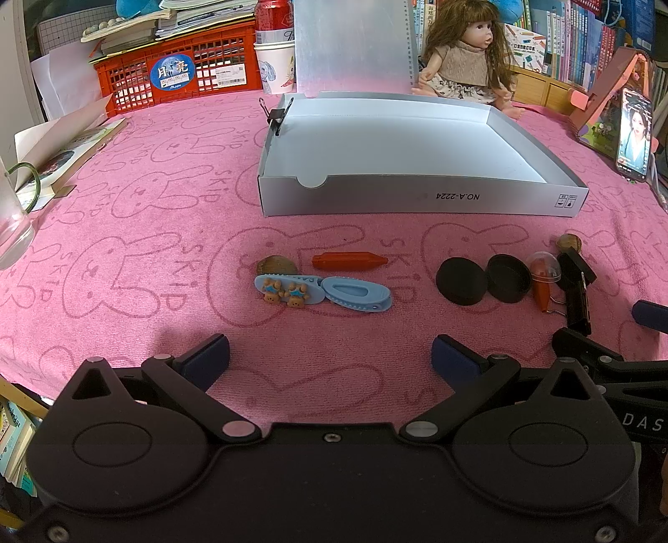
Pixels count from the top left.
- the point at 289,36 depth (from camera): 42.6 cm
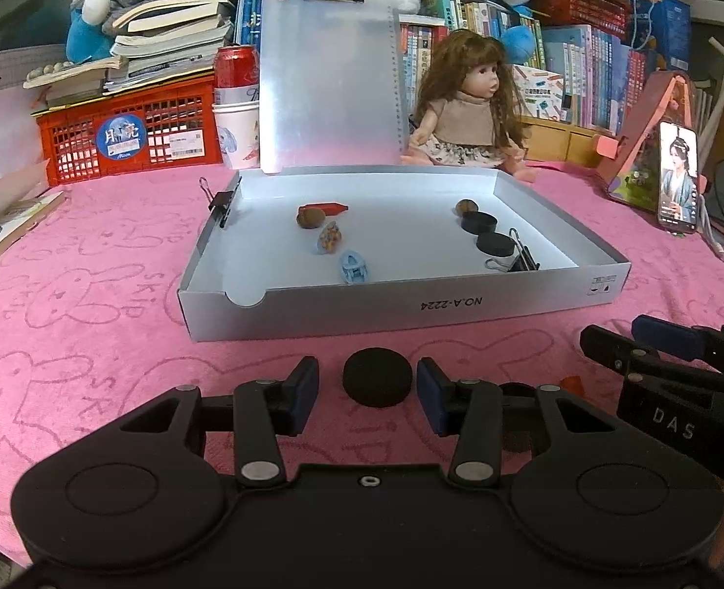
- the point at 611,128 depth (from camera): 62.3 cm
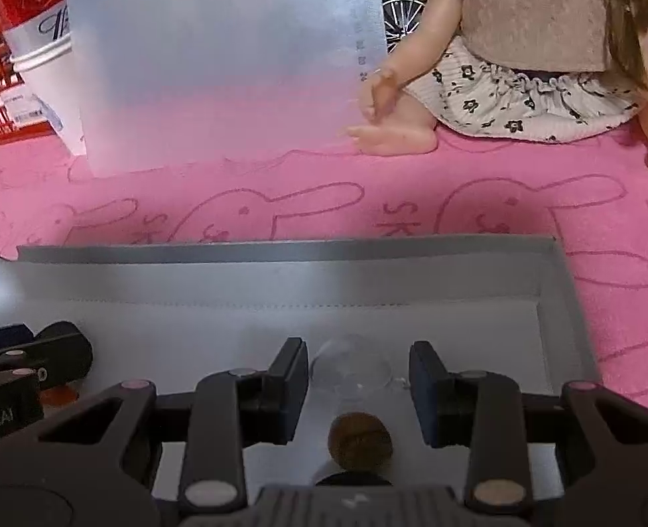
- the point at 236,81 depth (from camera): 30.7 cm
